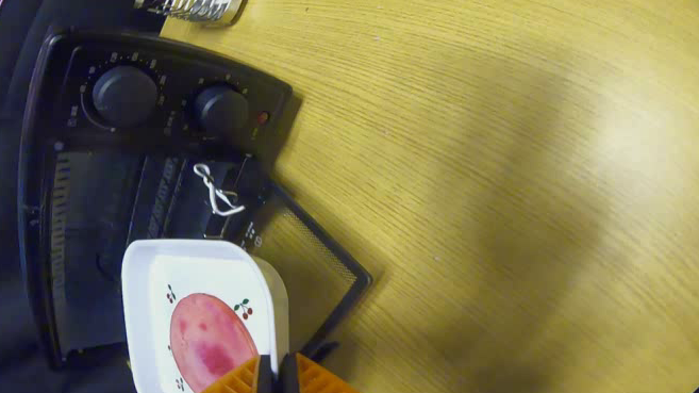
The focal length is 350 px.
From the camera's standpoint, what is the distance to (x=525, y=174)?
0.18 m

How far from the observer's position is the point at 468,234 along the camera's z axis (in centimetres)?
20.1

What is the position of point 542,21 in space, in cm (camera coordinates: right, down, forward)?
(12.4, -12.2, 16.3)

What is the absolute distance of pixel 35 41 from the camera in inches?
14.76

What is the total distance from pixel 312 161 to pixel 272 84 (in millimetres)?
74

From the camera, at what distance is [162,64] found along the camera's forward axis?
0.16 m

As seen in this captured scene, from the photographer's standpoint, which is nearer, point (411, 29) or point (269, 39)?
point (411, 29)

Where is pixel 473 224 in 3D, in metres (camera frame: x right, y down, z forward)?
(0.075, 0.018, 0.199)

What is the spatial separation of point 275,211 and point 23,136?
200 mm

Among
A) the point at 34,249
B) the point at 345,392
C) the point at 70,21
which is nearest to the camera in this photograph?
the point at 345,392

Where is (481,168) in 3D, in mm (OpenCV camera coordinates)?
(79, -19, 196)

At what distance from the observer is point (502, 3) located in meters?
0.17

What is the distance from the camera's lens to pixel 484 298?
193mm

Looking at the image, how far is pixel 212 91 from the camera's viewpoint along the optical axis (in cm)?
18.9

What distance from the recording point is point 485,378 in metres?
0.18

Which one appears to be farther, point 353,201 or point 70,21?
point 70,21

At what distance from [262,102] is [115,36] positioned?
0.370ft

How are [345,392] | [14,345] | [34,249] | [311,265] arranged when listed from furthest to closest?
[14,345] → [311,265] → [34,249] → [345,392]

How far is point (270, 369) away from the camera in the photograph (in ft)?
0.40

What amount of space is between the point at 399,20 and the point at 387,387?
304mm

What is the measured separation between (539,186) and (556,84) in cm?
6.8

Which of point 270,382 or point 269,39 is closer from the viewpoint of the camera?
point 270,382

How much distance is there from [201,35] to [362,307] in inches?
15.40
